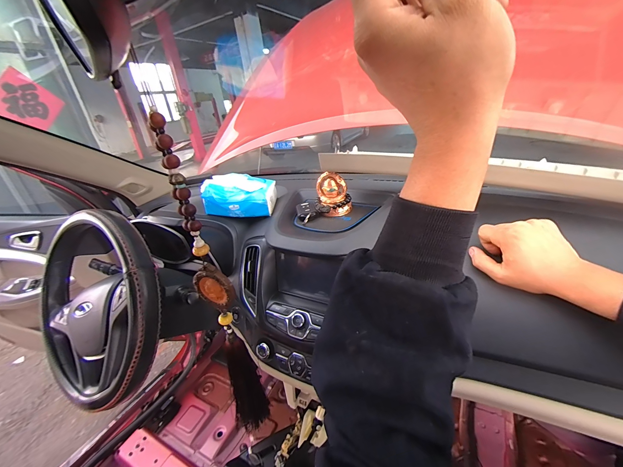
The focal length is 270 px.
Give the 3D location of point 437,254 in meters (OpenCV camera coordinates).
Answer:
(0.088, 0.015, 0.186)

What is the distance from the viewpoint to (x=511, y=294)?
1.310 ft

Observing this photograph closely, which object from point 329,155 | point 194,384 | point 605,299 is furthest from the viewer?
point 194,384

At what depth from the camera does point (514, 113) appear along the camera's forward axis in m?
0.489

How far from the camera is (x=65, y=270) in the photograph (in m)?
0.604

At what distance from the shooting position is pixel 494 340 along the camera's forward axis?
0.397m

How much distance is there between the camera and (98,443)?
95.5 cm

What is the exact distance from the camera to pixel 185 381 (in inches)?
44.83

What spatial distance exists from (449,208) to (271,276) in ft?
1.391

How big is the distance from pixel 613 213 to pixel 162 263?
3.187ft

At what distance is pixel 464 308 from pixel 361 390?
98mm

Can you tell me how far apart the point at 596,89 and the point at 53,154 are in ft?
3.631

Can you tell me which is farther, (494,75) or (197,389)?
(197,389)

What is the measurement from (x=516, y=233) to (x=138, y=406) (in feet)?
4.456

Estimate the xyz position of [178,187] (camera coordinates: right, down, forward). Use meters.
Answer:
(-0.123, -0.043, 0.248)

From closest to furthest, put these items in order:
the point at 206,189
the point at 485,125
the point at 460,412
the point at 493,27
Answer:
1. the point at 493,27
2. the point at 485,125
3. the point at 206,189
4. the point at 460,412

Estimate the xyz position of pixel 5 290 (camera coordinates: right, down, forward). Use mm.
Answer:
(-1192, 222, 1040)

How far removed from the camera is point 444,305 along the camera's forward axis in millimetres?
181

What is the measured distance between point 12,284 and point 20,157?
0.785m

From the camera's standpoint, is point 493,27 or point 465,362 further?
point 465,362

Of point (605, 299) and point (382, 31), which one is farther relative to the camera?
point (605, 299)

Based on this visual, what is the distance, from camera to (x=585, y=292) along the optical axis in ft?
1.085

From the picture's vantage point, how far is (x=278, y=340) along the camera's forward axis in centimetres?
54.3
